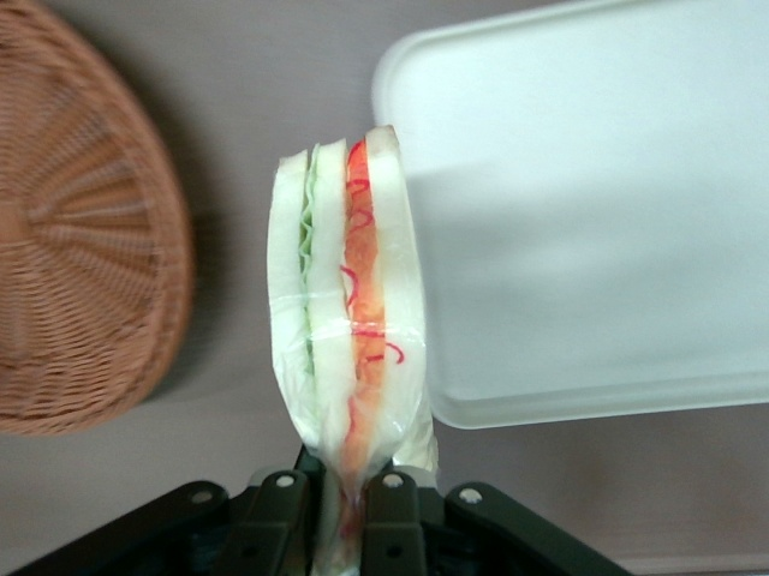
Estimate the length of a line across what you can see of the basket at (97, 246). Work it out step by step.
Actual span ≈ 23.5 cm
Opposite edges: (96, 53), (96, 424)
Apparent span = 424 − 53 = 371 px
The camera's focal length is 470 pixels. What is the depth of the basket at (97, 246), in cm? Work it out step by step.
Depth = focal length × actual span ÷ apparent span = 470 × 23.5 ÷ 371 = 29.8 cm
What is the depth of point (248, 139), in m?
0.302
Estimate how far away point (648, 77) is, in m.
0.270
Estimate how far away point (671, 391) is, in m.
0.329
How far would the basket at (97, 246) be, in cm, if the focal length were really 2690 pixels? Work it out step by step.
Depth = focal length × actual span ÷ apparent span = 2690 × 23.5 ÷ 371 = 170.4 cm
